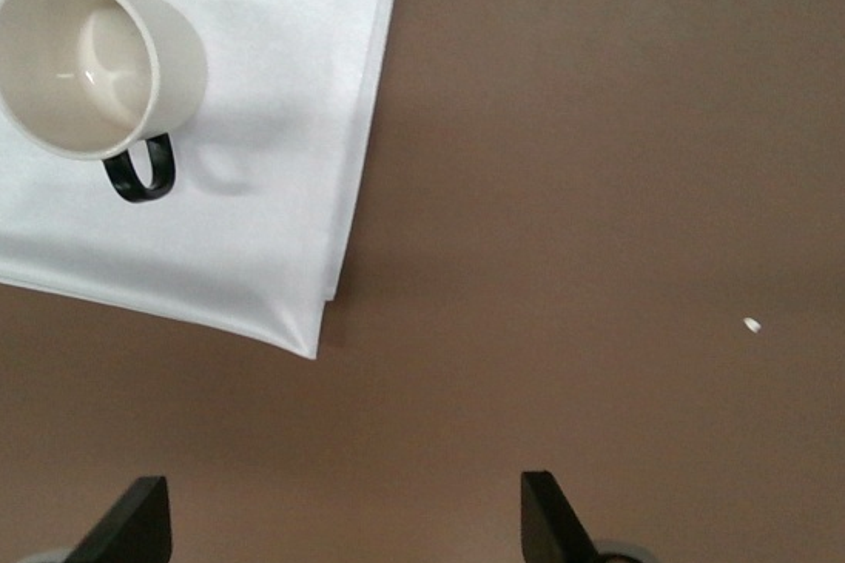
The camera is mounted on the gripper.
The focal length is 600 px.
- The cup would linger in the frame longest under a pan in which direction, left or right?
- left
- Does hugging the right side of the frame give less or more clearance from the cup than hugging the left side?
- more
